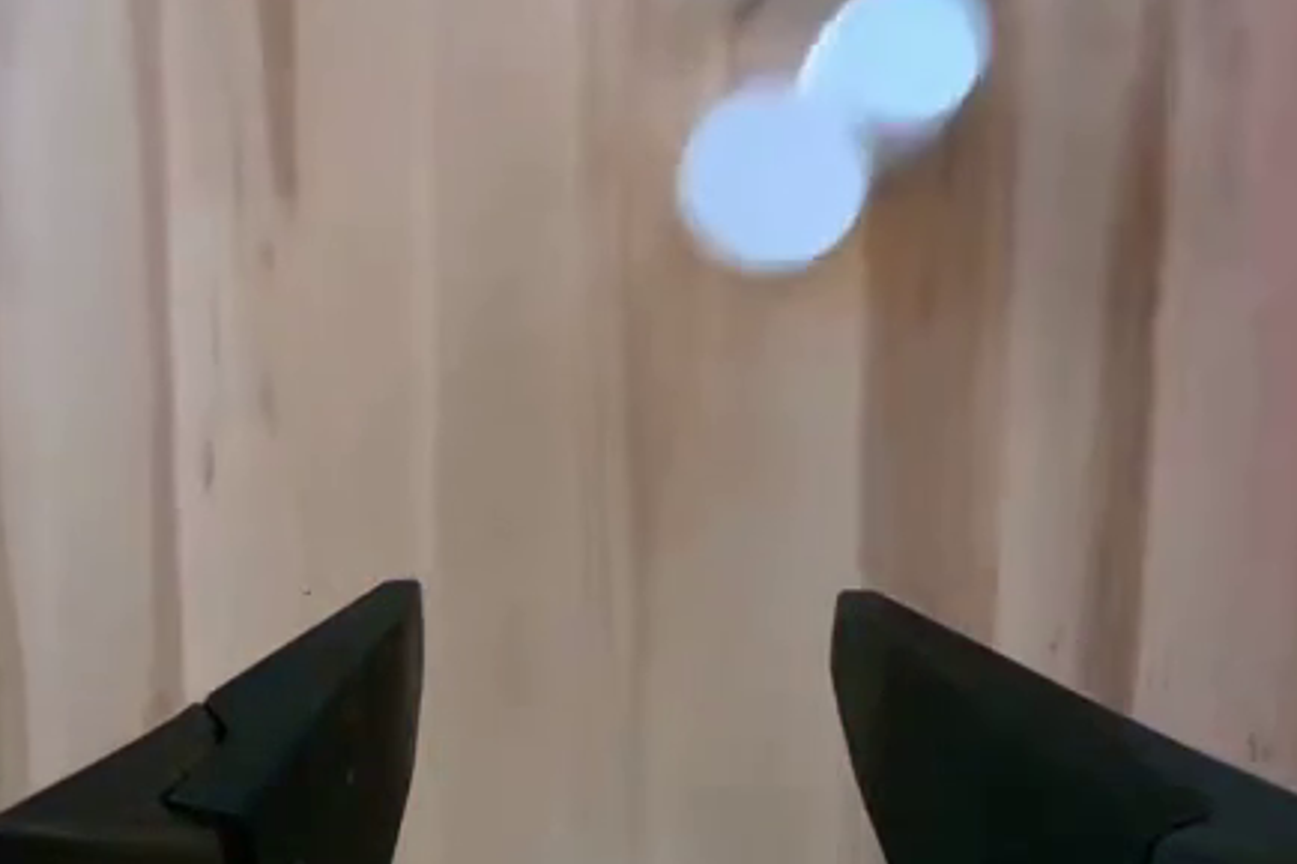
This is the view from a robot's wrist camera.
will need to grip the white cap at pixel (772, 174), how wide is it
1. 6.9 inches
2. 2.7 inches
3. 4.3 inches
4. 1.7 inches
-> 4
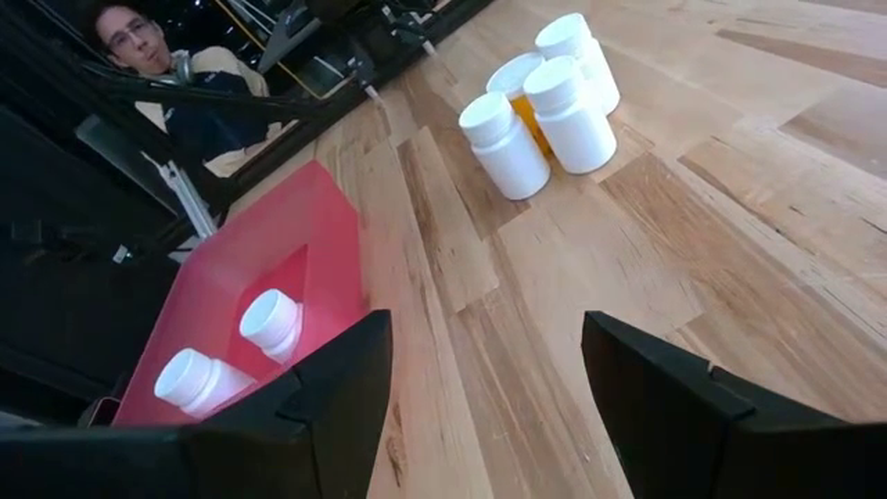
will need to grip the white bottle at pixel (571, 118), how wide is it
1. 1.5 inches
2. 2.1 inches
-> 1
